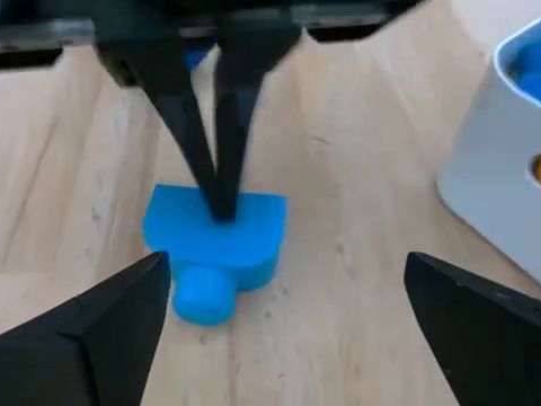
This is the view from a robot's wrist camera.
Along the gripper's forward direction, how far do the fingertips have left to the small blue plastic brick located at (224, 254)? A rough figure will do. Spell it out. four centimetres
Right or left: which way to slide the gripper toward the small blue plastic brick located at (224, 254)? left
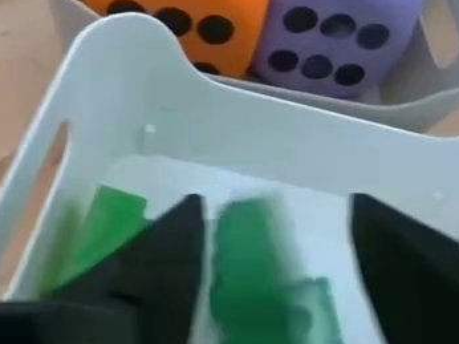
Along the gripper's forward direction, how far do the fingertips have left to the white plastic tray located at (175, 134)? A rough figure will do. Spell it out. nine centimetres
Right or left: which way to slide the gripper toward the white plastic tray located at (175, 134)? left
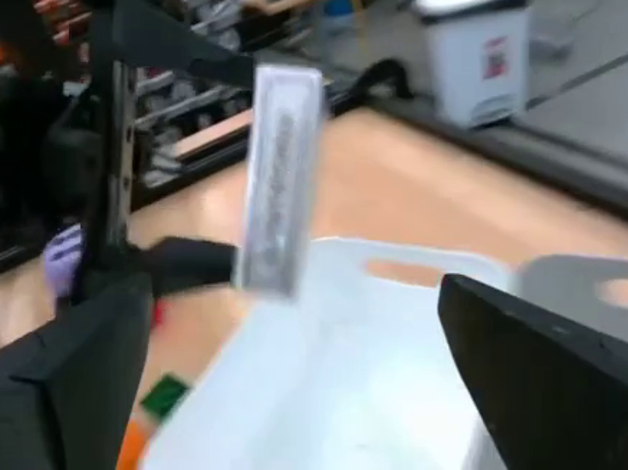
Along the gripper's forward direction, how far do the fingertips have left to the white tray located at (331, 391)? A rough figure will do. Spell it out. sixteen centimetres
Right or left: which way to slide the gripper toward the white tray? right
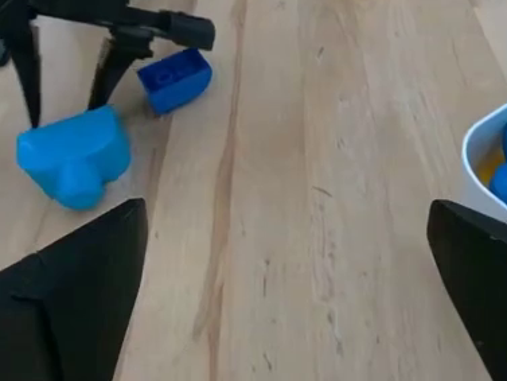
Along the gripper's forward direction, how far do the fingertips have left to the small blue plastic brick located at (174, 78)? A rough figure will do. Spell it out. twenty-one centimetres
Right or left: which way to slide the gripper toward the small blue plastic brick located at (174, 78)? left
